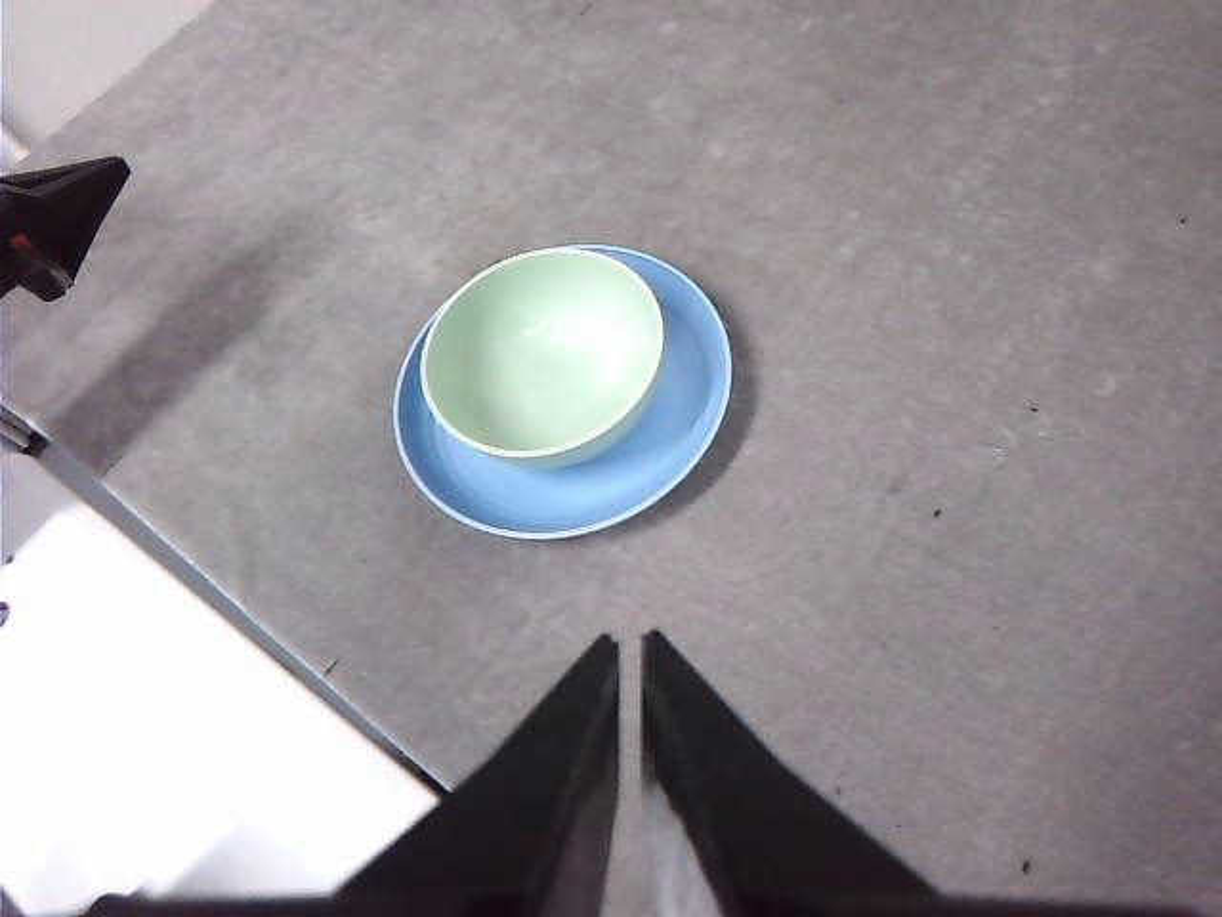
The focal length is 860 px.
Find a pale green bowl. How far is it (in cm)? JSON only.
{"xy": [541, 362], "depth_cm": 52.0}
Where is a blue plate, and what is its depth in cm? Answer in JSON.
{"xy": [503, 497], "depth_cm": 48.7}
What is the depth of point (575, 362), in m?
0.517
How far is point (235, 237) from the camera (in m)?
0.634
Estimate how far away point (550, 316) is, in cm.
51.9
